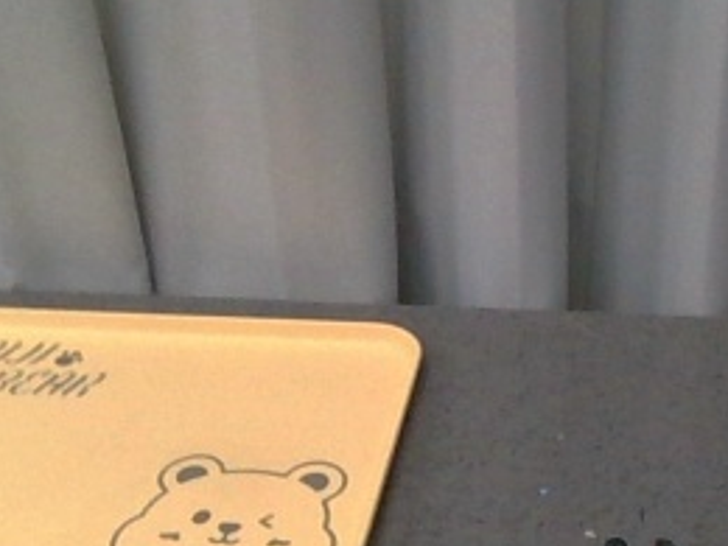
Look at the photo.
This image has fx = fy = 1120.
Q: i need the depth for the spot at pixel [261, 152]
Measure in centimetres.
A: The camera is 68.8 cm from the spot at pixel [261, 152].
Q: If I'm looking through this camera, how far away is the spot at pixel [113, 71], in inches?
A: Depth: 27.9 in.
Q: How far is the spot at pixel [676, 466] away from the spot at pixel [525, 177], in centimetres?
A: About 20.7 cm, straight-line.
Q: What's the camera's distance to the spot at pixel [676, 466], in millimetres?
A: I'd estimate 553 mm.
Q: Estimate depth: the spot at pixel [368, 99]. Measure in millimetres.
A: Depth: 679 mm.
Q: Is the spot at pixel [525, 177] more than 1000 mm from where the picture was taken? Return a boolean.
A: false
